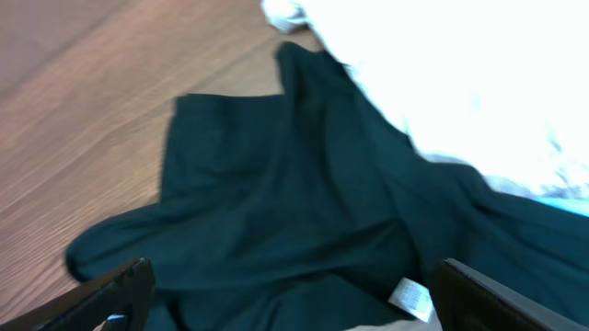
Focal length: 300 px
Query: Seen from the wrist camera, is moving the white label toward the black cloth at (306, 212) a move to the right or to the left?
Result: Left.
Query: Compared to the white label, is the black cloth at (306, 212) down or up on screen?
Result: Up.
